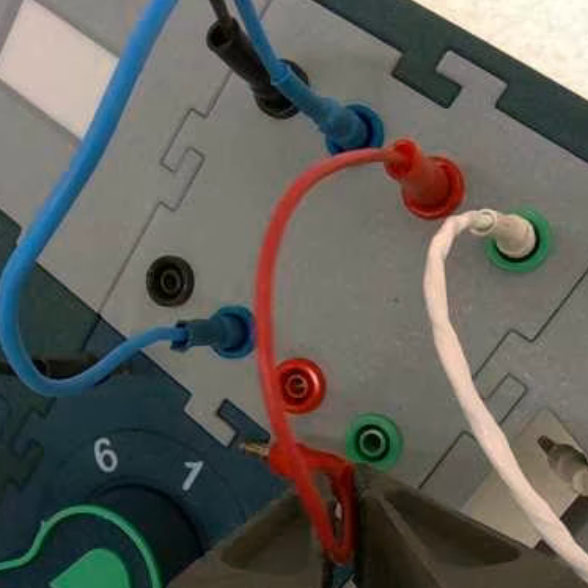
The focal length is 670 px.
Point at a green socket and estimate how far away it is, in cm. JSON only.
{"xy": [370, 441], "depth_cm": 16.3}
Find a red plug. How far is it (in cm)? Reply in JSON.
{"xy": [422, 175], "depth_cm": 13.1}
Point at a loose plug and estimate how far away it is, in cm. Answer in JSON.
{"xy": [587, 474], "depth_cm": 14.5}
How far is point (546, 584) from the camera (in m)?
0.08
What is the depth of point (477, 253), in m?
0.15
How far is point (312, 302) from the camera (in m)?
0.17
